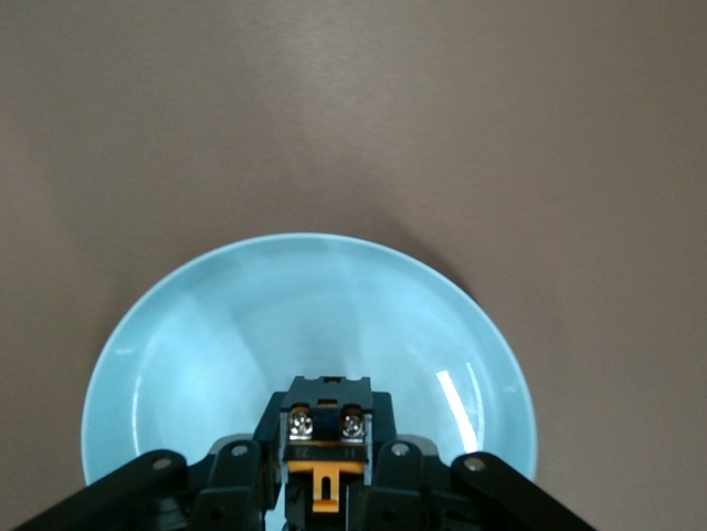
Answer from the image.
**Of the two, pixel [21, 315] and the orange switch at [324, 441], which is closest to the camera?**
orange switch at [324, 441]

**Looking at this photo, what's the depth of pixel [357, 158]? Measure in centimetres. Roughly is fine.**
17

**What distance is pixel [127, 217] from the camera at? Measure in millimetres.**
178

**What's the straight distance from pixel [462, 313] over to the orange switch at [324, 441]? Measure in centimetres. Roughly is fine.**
8

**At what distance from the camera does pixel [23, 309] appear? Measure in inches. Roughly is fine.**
7

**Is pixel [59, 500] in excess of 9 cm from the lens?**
Yes.

